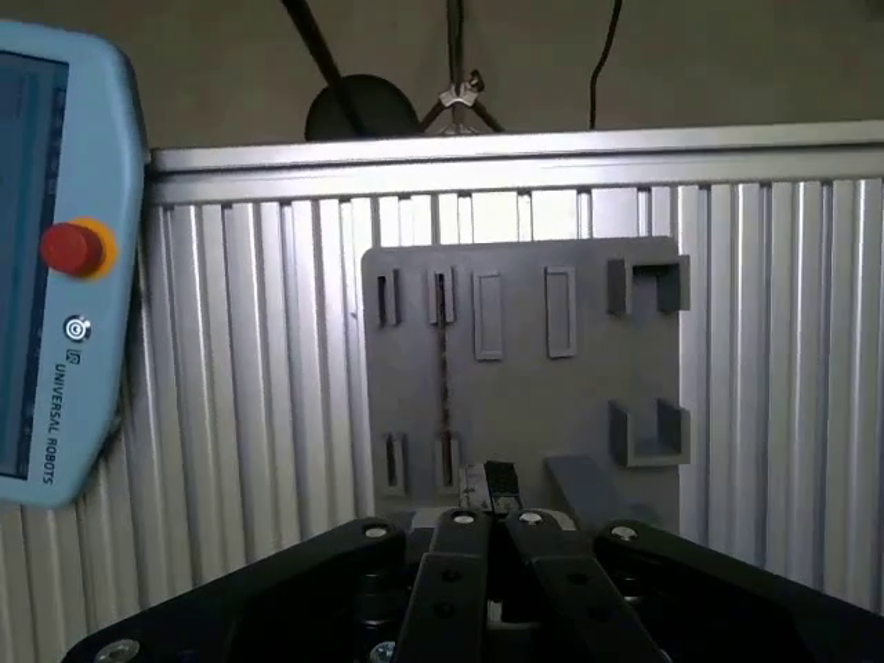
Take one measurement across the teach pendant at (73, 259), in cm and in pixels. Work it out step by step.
Physical span ≈ 28.4 cm
Opposite edges: (73, 32), (73, 497)
Span in the image = 497 - 32 = 465 px
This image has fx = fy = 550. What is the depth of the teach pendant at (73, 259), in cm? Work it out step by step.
Depth = focal length * physical span / span in the image = 550 * 28.4 / 465 = 33.6 cm
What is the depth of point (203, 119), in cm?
111.3
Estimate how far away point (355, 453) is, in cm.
37.6
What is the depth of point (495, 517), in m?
0.134
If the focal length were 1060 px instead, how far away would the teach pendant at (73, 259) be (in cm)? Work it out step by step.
Depth = focal length * physical span / span in the image = 1060 * 28.4 / 465 = 64.7 cm
